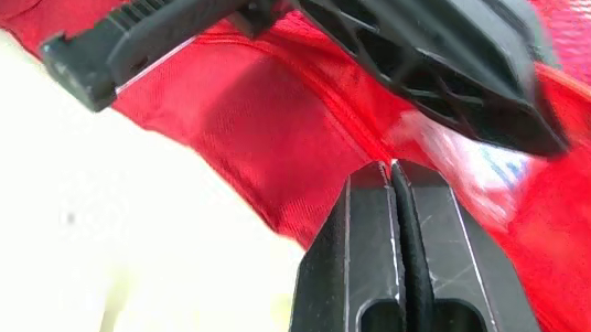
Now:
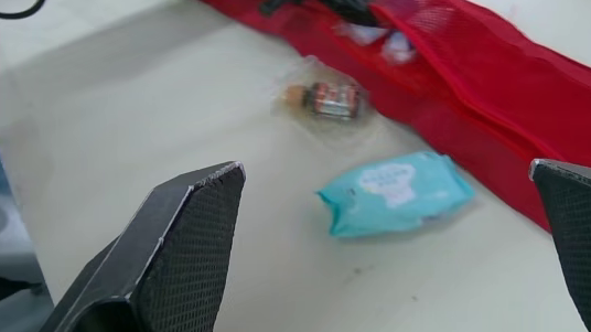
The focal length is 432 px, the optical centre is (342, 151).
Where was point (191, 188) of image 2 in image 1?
on the gripper
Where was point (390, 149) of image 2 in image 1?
out of view
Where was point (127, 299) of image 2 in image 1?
on the gripper
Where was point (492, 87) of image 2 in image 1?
out of view
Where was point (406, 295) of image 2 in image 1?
out of view
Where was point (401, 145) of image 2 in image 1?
out of view
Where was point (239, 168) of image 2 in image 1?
on the gripper
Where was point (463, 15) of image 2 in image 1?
out of view
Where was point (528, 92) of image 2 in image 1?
out of view
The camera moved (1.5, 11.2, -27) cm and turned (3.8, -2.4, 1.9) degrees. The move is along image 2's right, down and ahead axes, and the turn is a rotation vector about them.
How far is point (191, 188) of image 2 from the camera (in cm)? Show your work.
Match in image 1: it moves with the camera, so can't triangulate
Depth: about 7.5 cm
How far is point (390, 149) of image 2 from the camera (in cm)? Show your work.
Match in image 1: out of view, so can't triangulate
Depth: about 33.1 cm
